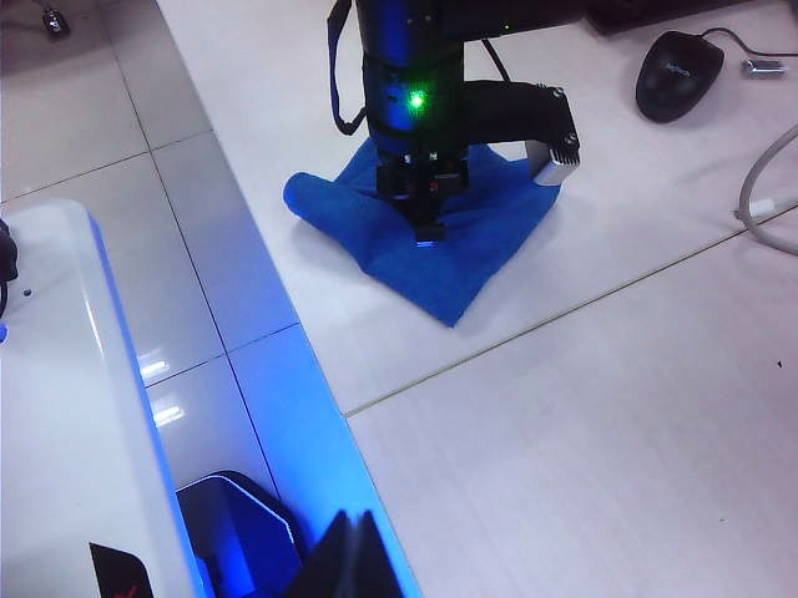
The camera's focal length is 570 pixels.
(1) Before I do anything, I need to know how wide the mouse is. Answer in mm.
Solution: Approx. 64 mm
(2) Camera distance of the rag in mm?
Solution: Approx. 421 mm
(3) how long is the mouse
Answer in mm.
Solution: Approx. 93 mm
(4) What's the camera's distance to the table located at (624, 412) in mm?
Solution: Approx. 383 mm
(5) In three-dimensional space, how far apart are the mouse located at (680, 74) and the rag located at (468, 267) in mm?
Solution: Approx. 258 mm
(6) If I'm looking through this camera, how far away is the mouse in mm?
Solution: Approx. 483 mm
